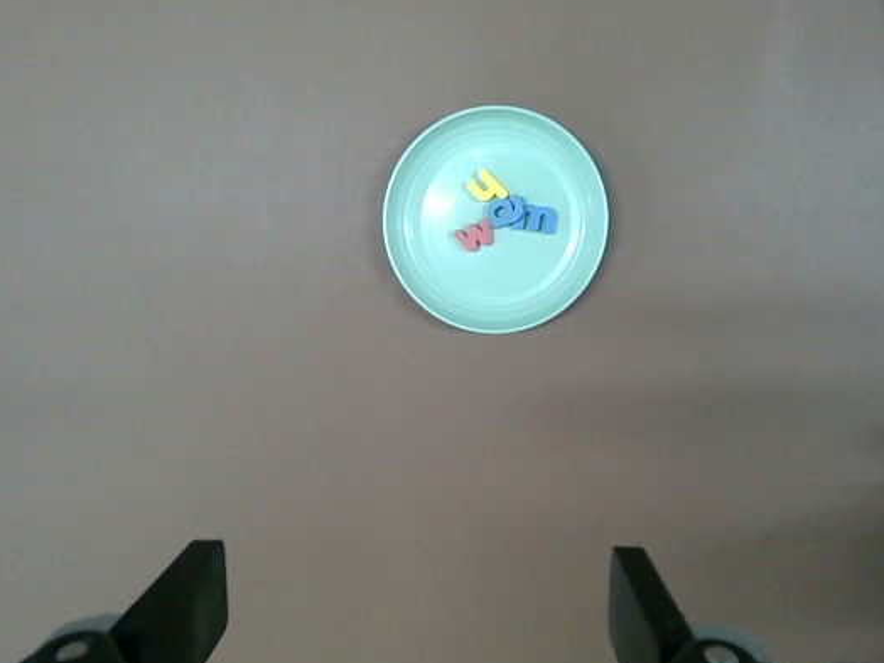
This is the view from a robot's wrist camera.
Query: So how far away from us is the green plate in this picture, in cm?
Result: about 60.6 centimeters
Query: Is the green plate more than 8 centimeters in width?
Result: yep
